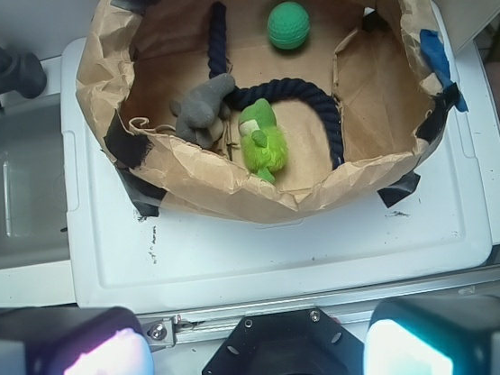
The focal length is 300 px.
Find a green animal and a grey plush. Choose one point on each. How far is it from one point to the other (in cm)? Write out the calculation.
Green animal: at (265, 150), depth ≈ 24.9 cm
Grey plush: at (201, 113), depth ≈ 23.4 cm
Offset across the image ≈ 5.8 cm
Depth offset = 24.9 − 23.4 = 1.5 cm
Distance = √(offset across the image² + depth offset²) = √(5.8² + 1.5²) = 6.0 cm
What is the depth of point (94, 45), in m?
0.19
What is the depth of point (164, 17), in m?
0.27
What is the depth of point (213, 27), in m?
0.28
